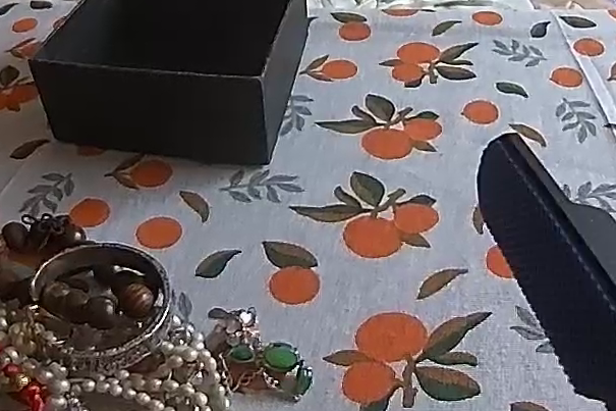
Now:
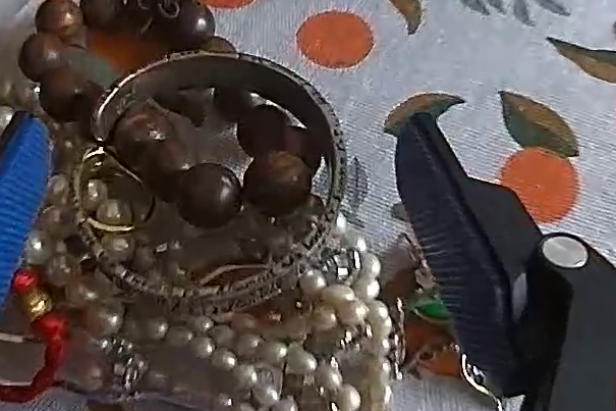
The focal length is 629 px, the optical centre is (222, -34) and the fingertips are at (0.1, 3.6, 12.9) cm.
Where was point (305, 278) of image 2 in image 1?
[163, 346]
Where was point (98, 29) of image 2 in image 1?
[14, 248]
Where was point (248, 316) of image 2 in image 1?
[138, 373]
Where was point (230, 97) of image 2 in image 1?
[103, 273]
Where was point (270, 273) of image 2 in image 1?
[139, 338]
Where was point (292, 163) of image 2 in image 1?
[143, 290]
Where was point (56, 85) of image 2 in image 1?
out of view
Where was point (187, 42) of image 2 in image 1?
[71, 244]
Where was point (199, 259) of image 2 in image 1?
[104, 347]
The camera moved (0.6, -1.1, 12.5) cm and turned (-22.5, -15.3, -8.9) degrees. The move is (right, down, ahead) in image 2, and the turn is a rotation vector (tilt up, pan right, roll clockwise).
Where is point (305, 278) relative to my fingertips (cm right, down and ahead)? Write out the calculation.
Match in image 1: (163, 346)
Lens distortion: too large to triangulate
Estimated depth ≈ 11.3 cm
Right of the camera ≈ 1.6 cm
Down from the camera ≈ 6.2 cm
From the fingertips = (right, down, depth) - fingertips = (1.6, 6.2, 11.3) - (0.1, 3.6, 12.9) = (1.5, 2.6, -1.6) cm
Between the fingers? no
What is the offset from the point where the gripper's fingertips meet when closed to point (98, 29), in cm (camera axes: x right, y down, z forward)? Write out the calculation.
Match in image 1: (14, 248)
Lens distortion: too large to triangulate
Estimated depth ≈ 17.9 cm
Right of the camera = (x - centre x) × depth / focal length = (98 - 222) × 17.9 / 629 = -3.5 cm
Down from the camera = (y - centre y) × depth / focal length = (29 - (-34)) × 17.9 / 629 = 1.8 cm
From the fingertips = (right, down, depth) - fingertips = (-3.5, 1.8, 17.9) - (0.1, 3.6, 12.9) = (-3.6, -1.8, 5.0) cm
Between the fingers? no
